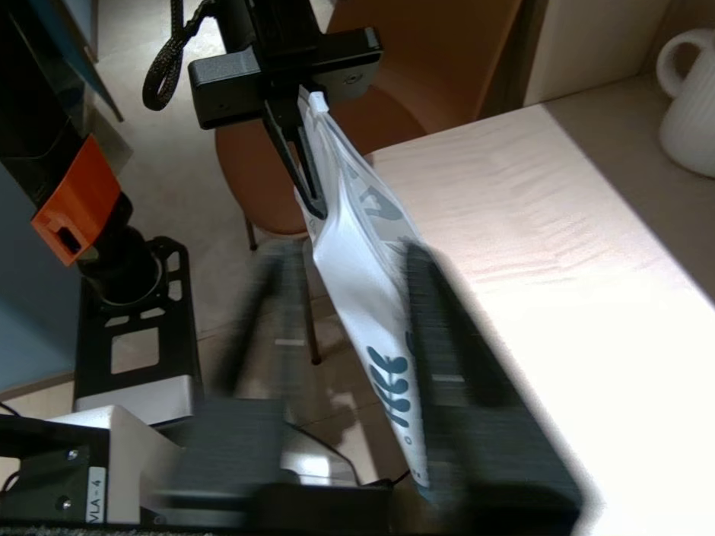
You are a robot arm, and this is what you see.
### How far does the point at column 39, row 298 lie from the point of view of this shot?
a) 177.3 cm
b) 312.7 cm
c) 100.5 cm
c) 100.5 cm

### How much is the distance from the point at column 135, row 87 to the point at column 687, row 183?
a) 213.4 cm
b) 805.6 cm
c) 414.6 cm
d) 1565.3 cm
a) 213.4 cm

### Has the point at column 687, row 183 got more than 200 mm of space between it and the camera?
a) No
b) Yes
b) Yes

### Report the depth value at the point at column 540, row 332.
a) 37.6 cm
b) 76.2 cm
a) 37.6 cm

